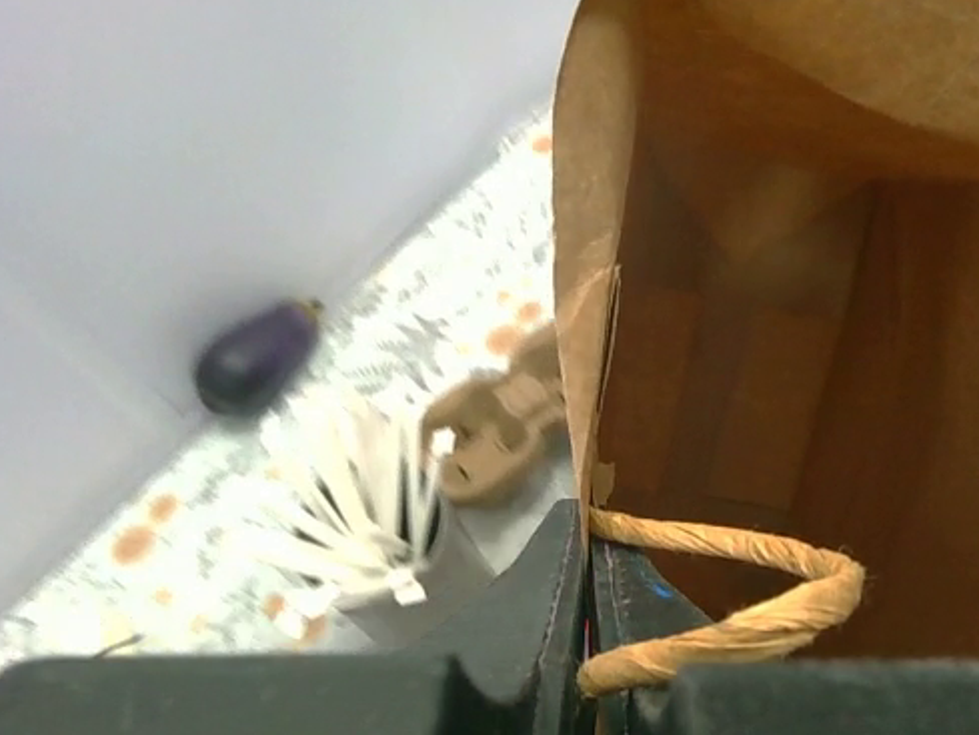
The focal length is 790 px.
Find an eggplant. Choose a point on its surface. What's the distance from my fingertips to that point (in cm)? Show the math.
Where the fingertips would meet: at (589, 525), depth ≈ 14.9 cm
Eggplant: at (255, 357), depth ≈ 72.5 cm
Forward = object depth - fingertip depth = 72.5 - 14.9 = 57.6 cm
Right of the fingertips ≈ -31.5 cm
Down from the fingertips ≈ -8.5 cm
Total distance = √(forward² + right² + down²) = √(57.6² + (-31.5)² + (-8.5)²) = 66.2 cm
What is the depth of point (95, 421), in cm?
68.9
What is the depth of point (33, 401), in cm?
63.8
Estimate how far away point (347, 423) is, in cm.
50.8
